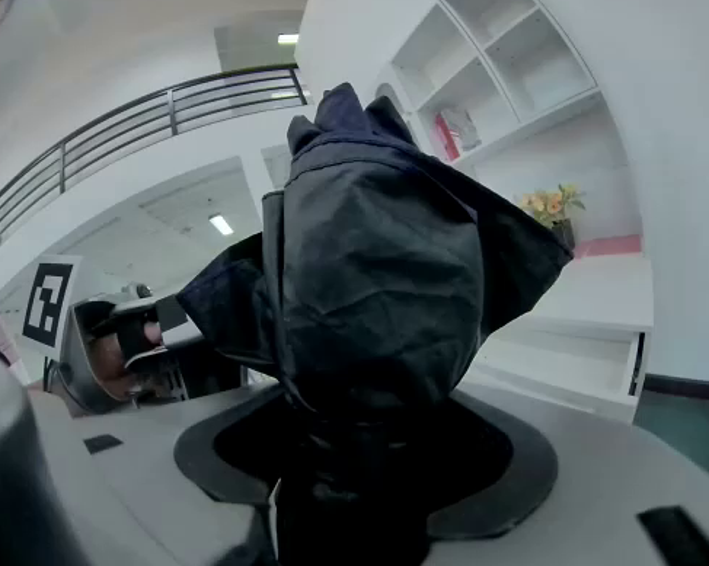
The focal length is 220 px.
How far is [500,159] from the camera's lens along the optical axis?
824 millimetres

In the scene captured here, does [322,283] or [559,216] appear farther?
[559,216]

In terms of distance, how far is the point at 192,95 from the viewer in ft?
5.47

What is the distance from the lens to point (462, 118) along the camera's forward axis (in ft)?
2.68

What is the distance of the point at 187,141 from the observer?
5.342 ft

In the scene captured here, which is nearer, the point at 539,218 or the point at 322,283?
the point at 322,283

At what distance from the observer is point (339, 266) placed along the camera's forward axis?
2.84 inches

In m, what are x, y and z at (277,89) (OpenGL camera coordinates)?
(-0.964, 2.288, -2.017)

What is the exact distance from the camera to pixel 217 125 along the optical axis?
1.70 metres

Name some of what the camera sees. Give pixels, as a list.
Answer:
- folded black umbrella (371, 290)

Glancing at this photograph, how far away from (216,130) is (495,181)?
8.018 ft

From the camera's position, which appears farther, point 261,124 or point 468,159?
point 261,124

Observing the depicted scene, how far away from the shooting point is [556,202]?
504mm

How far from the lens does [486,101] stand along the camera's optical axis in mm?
723

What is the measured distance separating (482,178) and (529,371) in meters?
0.95

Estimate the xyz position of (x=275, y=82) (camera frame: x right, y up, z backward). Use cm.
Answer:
(-99.8, 240.5, -199.8)

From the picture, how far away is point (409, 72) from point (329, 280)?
1.37 meters

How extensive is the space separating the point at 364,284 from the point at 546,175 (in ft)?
3.62
